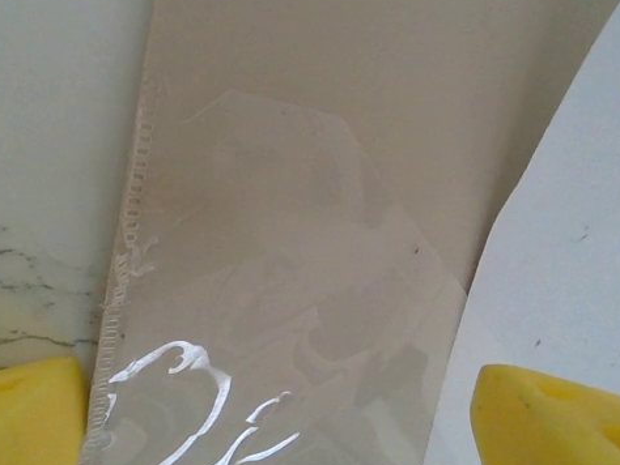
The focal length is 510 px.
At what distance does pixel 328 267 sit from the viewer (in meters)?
0.113

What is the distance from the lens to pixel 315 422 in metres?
0.126

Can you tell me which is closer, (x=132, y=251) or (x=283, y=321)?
(x=132, y=251)

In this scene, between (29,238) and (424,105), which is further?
(424,105)

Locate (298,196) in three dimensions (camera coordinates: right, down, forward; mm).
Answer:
(-2, -7, 103)

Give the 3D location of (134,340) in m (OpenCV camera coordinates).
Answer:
(-0.032, 0.020, 0.092)

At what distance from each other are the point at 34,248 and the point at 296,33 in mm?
58

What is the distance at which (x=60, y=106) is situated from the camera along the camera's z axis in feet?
0.242

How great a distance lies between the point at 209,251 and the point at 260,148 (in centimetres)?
2.1

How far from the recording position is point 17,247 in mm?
76

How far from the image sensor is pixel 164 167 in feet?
0.280

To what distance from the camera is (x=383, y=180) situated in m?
0.114

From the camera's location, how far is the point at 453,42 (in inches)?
4.43

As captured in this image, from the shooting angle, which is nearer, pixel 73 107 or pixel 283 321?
pixel 73 107

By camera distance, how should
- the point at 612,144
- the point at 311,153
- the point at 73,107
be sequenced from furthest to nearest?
the point at 612,144 > the point at 311,153 > the point at 73,107

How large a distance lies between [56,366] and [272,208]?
0.048m

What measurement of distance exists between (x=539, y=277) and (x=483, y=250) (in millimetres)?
30

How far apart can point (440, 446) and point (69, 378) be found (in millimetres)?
118

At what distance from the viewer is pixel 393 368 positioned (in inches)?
5.35

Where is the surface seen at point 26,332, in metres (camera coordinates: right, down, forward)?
(-0.047, 0.017, 0.081)

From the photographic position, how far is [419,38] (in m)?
0.107

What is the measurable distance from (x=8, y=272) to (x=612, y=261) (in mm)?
179

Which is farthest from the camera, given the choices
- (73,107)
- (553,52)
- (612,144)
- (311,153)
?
(612,144)
